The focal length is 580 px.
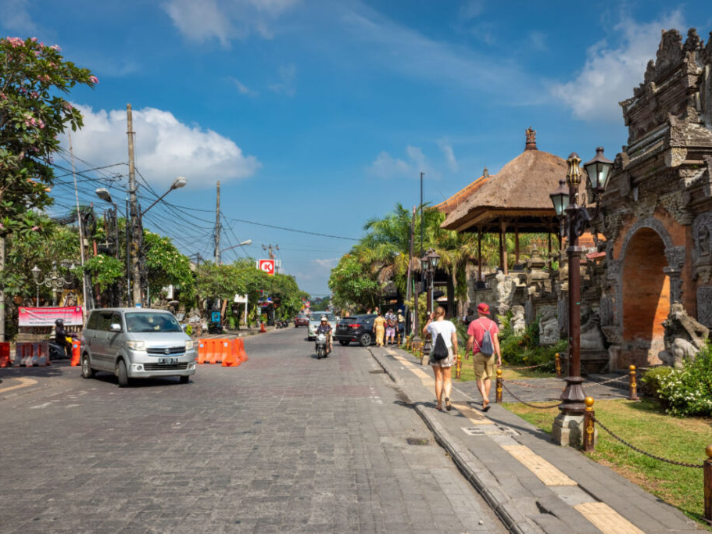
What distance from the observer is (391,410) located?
1067 cm

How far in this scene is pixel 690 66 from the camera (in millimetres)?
12515

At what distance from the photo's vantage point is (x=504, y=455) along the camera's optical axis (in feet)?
22.7

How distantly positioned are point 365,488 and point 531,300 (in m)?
15.4

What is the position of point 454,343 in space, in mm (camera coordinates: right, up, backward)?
(1798, -1398, -10560)

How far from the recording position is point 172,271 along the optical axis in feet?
109

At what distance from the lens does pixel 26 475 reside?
6159 millimetres

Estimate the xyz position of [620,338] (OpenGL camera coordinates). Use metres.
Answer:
(6.52, -1.77, -14.16)

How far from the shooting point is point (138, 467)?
6.43m

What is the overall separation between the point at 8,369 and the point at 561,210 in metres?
17.3

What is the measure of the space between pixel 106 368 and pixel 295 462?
9.71 m

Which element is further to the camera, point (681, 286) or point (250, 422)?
point (681, 286)

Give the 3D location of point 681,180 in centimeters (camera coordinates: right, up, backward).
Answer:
(658, 174, -1161)

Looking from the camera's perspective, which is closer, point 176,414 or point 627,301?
point 176,414

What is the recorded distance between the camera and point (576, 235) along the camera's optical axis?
8.32 metres

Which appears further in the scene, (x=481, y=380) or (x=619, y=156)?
(x=619, y=156)

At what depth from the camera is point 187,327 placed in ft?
103

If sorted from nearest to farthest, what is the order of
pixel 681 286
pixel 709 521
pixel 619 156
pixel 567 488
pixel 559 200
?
pixel 709 521 < pixel 567 488 < pixel 559 200 < pixel 681 286 < pixel 619 156

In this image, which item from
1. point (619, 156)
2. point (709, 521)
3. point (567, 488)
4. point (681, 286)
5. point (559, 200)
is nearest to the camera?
point (709, 521)

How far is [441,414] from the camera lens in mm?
9755

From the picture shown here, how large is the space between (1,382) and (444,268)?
85.0 feet

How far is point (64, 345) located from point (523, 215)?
737 inches

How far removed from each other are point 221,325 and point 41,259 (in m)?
20.7
